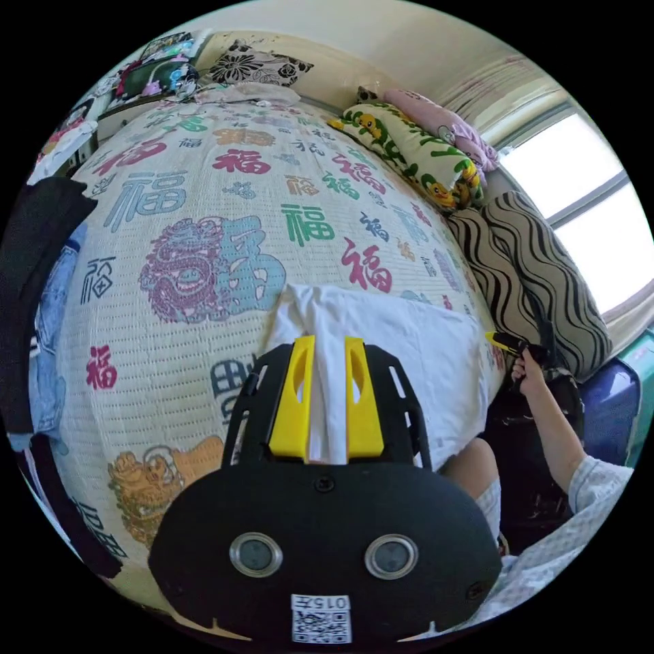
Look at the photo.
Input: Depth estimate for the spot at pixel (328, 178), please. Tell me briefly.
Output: Looks like 37.7 centimeters.
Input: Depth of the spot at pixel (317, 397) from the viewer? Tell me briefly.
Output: I'd estimate 21.1 centimeters.
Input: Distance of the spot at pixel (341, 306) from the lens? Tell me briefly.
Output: Close to 25.2 centimeters.
